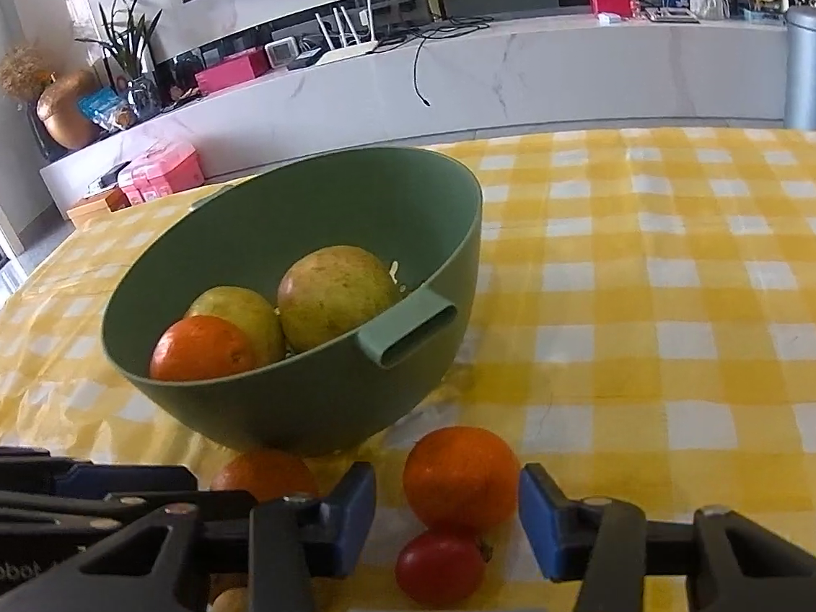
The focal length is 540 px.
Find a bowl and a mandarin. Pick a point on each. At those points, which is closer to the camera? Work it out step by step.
Bowl: pixel (405, 204), depth ≈ 30.5 cm
Mandarin: pixel (461, 474), depth ≈ 18.0 cm
Comparison: 18.0 < 30.5
Closer to the camera: mandarin
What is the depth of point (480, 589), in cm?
18.4
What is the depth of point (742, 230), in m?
0.310
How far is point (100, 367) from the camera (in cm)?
34.0
